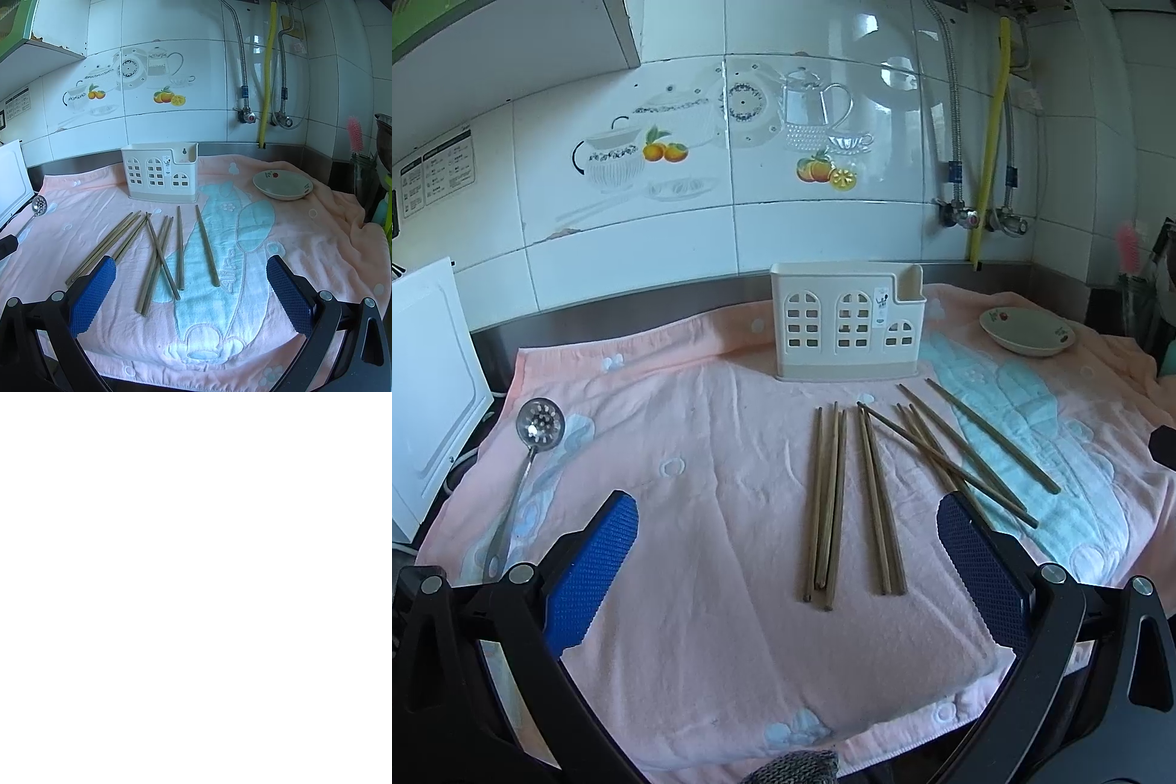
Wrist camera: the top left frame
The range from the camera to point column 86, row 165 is 0.57 meters.
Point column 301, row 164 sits 0.63 meters from the camera.
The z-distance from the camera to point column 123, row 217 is 0.42 meters.
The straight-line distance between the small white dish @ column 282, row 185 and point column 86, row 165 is 0.66 meters.
